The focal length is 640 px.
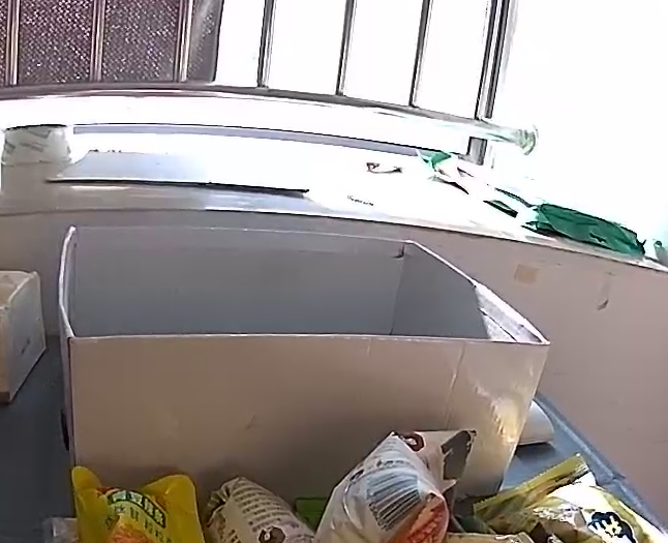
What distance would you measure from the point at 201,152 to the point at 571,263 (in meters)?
0.512

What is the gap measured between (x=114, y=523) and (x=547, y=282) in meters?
0.593

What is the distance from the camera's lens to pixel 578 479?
0.418 meters

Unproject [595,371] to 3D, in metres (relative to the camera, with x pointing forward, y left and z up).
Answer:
(0.790, -0.348, -0.110)

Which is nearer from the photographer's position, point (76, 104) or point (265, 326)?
point (265, 326)

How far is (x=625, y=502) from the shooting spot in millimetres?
450

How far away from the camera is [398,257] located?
57.3 centimetres

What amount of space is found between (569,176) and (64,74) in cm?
81.5

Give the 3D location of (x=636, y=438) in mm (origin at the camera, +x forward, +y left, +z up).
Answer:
(868, -465, -215)

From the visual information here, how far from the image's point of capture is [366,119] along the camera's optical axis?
1177mm

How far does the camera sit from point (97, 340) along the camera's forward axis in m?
0.294

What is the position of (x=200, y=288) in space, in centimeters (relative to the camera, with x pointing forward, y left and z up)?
(52.1, 11.0, -1.2)

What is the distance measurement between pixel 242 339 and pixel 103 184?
0.402 meters

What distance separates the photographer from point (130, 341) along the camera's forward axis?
30.1 cm

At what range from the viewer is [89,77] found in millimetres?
909

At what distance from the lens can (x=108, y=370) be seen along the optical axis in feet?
0.987

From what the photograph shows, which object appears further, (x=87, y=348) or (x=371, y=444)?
(x=371, y=444)

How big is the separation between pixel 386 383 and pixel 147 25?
77.7 cm

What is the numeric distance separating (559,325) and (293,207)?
35.2 cm

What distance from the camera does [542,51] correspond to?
1.099 m

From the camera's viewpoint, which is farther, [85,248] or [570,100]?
[570,100]

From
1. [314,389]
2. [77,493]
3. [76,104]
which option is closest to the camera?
[77,493]

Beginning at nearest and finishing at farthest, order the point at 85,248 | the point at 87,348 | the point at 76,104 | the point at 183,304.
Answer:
the point at 87,348 < the point at 85,248 < the point at 183,304 < the point at 76,104
